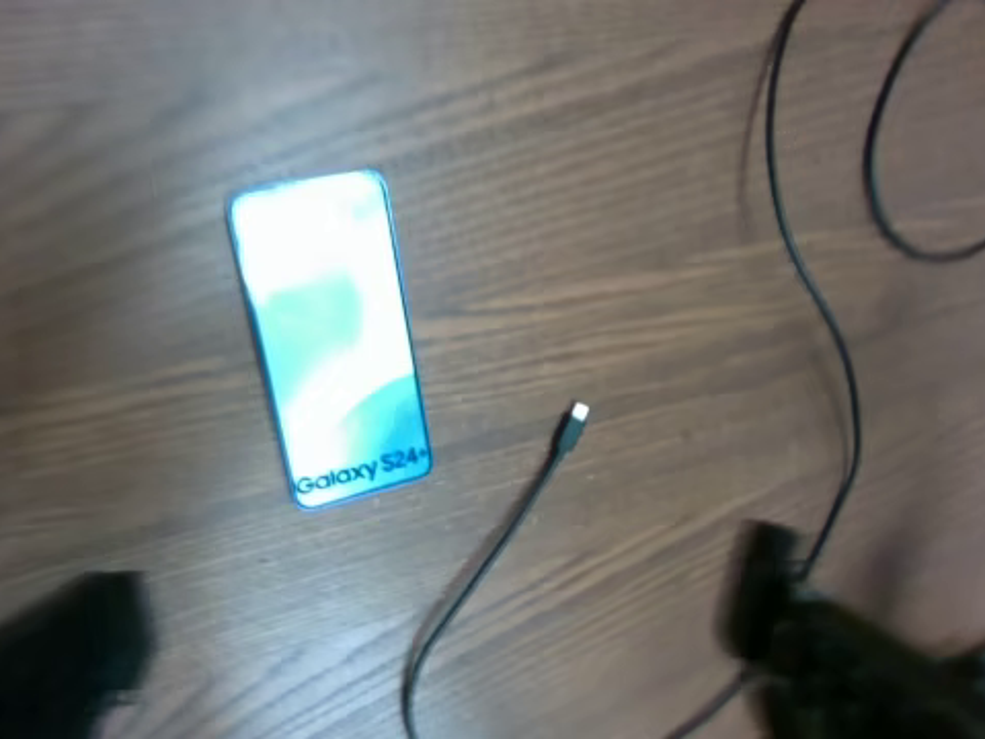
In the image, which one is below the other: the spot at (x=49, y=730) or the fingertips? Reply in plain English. The spot at (x=49, y=730) appears below the fingertips in the image.
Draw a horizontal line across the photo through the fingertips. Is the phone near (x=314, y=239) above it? Yes.
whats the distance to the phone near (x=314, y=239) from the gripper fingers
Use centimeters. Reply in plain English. It measures 25.0 centimetres.
